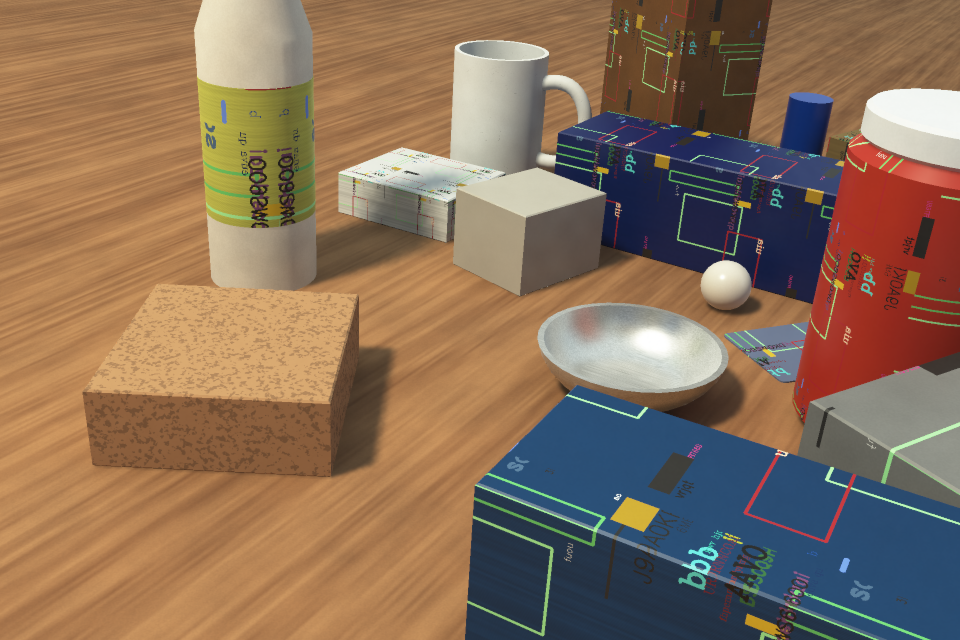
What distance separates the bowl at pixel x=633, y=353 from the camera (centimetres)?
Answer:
51.6
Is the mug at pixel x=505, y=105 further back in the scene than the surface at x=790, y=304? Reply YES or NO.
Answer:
YES
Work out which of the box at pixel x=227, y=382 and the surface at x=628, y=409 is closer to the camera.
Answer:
surface at x=628, y=409
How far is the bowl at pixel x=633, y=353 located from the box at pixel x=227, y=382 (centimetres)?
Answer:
20.8
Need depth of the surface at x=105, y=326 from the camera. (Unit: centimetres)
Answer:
52.3
